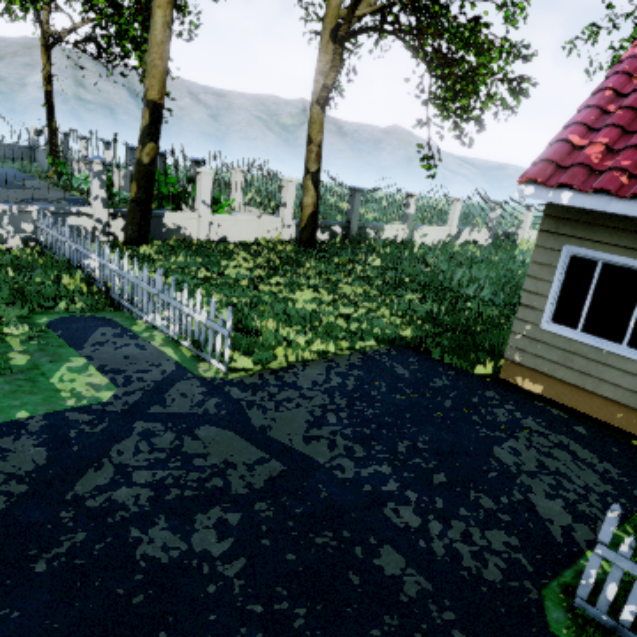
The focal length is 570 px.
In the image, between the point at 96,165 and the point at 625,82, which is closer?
the point at 625,82

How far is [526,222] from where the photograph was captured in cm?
3096

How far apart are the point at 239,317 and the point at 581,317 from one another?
19.6 feet

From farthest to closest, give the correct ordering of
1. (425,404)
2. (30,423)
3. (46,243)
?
1. (46,243)
2. (425,404)
3. (30,423)

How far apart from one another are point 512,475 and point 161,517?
164 inches

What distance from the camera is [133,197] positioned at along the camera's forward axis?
52.5 ft

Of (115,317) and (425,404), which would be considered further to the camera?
(115,317)

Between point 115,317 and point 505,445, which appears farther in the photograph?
point 115,317

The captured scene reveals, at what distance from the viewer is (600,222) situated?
8.81m

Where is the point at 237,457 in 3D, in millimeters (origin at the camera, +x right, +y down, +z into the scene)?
(-944, 1660, 6518)

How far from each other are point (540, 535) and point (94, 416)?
544cm

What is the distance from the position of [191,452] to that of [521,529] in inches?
148

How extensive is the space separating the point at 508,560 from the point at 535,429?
324 centimetres

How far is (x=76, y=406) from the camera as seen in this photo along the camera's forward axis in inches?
288

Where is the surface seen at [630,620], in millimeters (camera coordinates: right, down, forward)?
(2557, 2472, 4323)

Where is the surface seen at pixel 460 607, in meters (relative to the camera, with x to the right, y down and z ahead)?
(1.22, 2.49, 4.56)

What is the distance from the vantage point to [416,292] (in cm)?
1482

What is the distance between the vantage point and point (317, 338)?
1035cm

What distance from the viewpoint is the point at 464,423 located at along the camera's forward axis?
801 centimetres

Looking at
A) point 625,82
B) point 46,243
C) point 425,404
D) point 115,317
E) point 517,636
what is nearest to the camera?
point 517,636

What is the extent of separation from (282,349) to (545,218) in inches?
190

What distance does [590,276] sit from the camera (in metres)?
9.01

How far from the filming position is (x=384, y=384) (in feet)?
29.8
